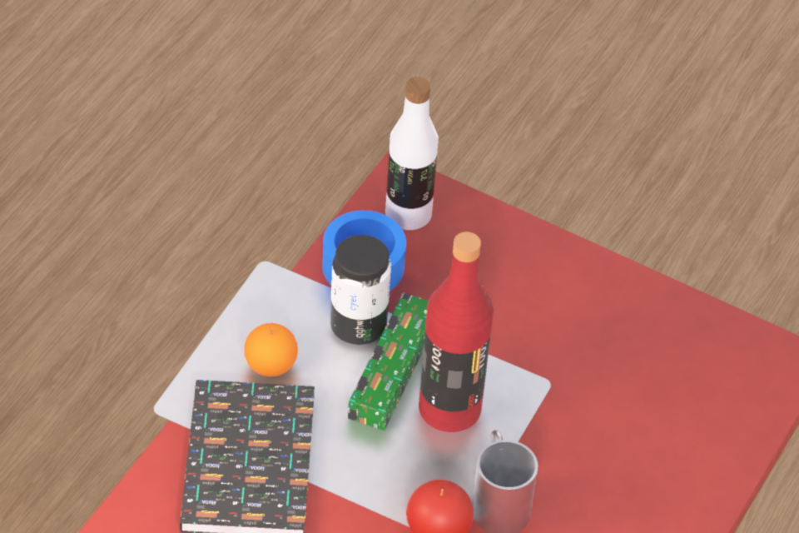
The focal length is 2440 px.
Depth of the bottle seen at <412, 160> from the viewer?
(1) 6.2 ft (2) 15.9 ft (3) 25.4 ft (4) 9.9 ft
4

If you measured straight from the jar seen at <360, 289> to the book seen at <247, 458> with a ruler, what would you get?
(1) 1.3 ft (2) 0.8 ft (3) 0.5 ft
2

Pixel <508, 129> and the jar seen at <360, 289>: which is further from the camera?
(1) pixel <508, 129> (2) the jar seen at <360, 289>
1

